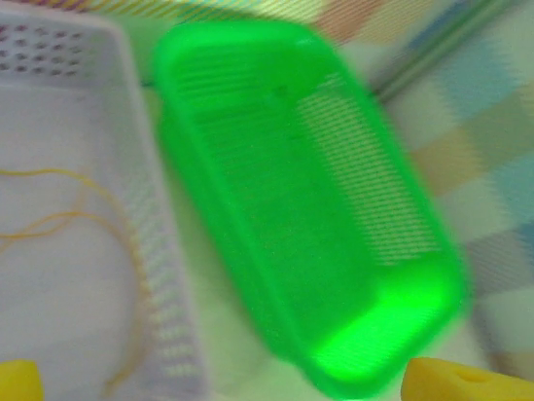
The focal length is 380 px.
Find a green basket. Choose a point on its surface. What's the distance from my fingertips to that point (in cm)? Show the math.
Where the fingertips would meet: at (221, 379), depth ≈ 9.3 cm
Green basket: at (338, 255), depth ≈ 47.2 cm
Ahead = object depth - fingertip depth = 47.2 - 9.3 = 37.9 cm
Right of the fingertips ≈ 14.9 cm
Down from the fingertips ≈ -1.0 cm
Distance = √(ahead² + right² + down²) = √(37.9² + 14.9² + (-1.0)²) = 40.7 cm
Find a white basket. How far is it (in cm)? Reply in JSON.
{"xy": [21, 87], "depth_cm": 36.2}
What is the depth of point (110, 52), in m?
0.344
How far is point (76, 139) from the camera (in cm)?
36.9
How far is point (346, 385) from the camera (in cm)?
31.5
